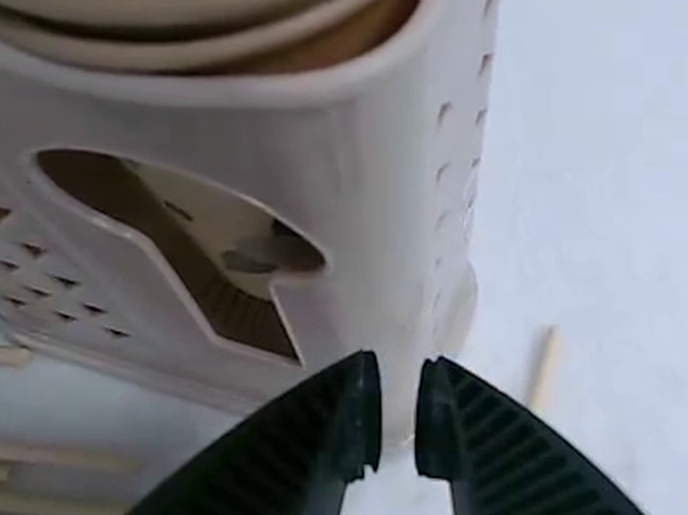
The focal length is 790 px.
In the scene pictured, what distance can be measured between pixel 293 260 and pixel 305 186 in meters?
0.034

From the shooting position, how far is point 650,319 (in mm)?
238

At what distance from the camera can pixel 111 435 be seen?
0.243m

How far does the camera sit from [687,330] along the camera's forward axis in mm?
234

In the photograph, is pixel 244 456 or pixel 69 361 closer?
pixel 244 456

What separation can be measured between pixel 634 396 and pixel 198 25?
0.596 feet

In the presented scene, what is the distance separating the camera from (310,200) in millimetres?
113

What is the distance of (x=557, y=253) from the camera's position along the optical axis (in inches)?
9.97

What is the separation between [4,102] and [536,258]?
17.7 centimetres

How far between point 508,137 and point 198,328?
141 millimetres

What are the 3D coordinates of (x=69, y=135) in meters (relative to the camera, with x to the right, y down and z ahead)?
(-0.038, -0.017, 0.118)

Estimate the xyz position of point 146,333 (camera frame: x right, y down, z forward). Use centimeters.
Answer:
(-4.9, 1.9, 20.6)

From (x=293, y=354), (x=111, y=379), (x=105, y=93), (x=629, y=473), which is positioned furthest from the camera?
(x=111, y=379)

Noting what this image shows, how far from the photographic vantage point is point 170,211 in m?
0.149

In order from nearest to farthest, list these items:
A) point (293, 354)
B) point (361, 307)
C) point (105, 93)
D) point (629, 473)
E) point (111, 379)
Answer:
point (105, 93) → point (361, 307) → point (293, 354) → point (629, 473) → point (111, 379)

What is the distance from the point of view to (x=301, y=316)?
154mm

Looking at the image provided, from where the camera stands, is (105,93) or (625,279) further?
(625,279)

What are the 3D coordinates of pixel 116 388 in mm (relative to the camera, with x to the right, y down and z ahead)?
(-69, 40, 251)

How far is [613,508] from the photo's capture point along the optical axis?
94 millimetres

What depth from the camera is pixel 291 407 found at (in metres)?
0.122

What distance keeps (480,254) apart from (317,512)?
0.162m

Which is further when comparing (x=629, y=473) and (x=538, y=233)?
(x=538, y=233)

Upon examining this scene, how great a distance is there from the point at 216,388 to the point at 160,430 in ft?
0.075
